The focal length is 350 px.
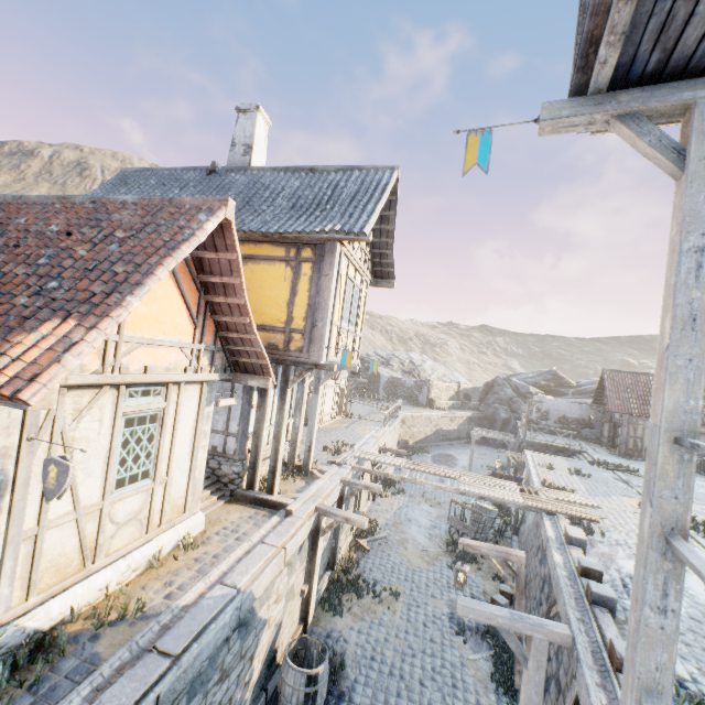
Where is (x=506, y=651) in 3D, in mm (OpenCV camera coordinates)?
(4182, 8140, 9594)

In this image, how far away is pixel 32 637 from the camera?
443 cm

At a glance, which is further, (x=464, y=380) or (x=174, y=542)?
(x=464, y=380)

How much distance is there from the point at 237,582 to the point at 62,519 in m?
2.82

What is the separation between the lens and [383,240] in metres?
11.9

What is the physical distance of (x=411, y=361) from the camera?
50.9 m

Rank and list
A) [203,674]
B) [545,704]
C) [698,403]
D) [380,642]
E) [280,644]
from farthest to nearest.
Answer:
[380,642] → [280,644] → [545,704] → [203,674] → [698,403]

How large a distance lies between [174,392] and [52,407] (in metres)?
3.23

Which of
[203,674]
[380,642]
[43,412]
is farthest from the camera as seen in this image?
[380,642]

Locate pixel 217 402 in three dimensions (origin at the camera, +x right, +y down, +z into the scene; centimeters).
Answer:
(-310, 115, 811)

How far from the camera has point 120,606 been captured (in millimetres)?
5148

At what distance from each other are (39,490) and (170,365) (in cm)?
241

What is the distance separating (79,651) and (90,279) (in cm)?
472

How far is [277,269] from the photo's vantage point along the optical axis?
29.7 ft

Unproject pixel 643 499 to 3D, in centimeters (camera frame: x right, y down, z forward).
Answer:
(260, 131, 315)

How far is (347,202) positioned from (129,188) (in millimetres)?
7581

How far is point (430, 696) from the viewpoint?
26.5 feet

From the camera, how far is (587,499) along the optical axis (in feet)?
44.3

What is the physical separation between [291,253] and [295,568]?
7771mm

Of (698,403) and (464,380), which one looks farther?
(464,380)

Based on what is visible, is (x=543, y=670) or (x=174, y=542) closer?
(x=543, y=670)

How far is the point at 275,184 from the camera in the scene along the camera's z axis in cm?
1078

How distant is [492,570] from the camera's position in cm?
1378
